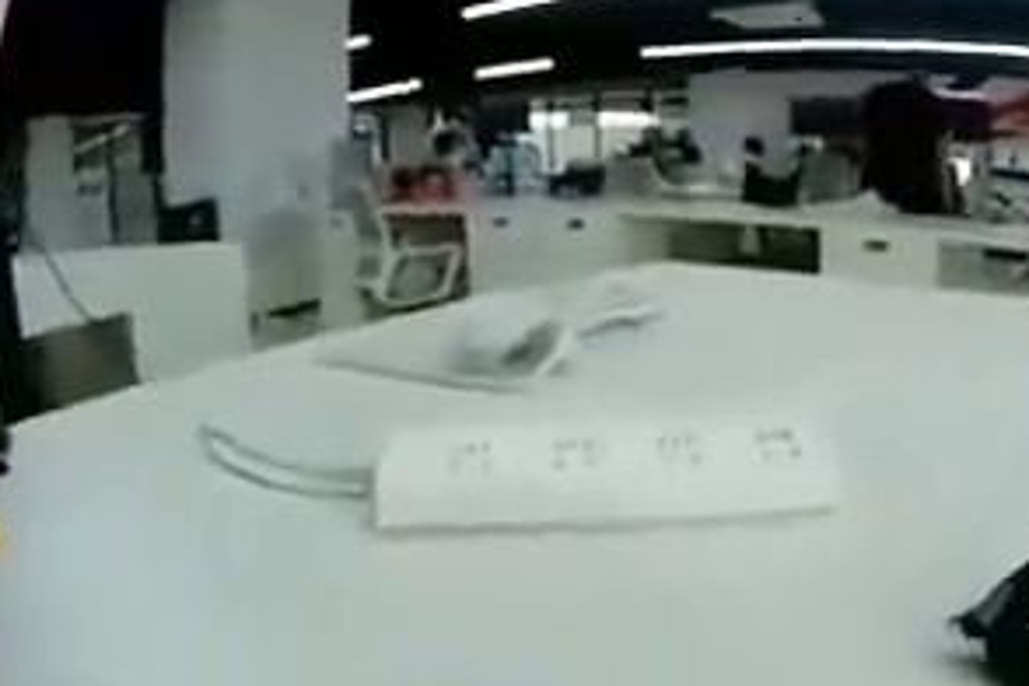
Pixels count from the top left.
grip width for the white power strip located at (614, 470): 5 centimeters
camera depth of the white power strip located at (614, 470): 31 centimeters
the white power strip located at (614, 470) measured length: 20 centimeters
